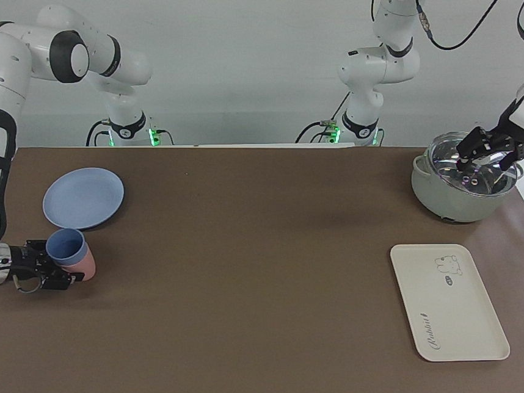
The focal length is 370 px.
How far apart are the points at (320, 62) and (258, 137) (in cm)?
51.0
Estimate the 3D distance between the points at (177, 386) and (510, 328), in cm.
79.9
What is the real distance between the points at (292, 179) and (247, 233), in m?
0.25
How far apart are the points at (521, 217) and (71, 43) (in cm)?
127.3
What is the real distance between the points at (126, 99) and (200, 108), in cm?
69.9
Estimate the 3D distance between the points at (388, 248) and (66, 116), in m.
1.64
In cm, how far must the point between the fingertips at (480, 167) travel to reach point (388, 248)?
34.2
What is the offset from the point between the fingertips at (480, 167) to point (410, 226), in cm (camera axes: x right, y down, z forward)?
0.4, 12.2, 32.8
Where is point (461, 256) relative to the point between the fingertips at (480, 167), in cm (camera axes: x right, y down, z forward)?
11.9, 20.3, 27.3
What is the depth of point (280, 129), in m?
2.00
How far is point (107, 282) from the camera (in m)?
0.95
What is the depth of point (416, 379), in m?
0.83
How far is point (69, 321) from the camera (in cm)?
89.7
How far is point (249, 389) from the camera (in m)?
0.82
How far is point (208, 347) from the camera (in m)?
0.87
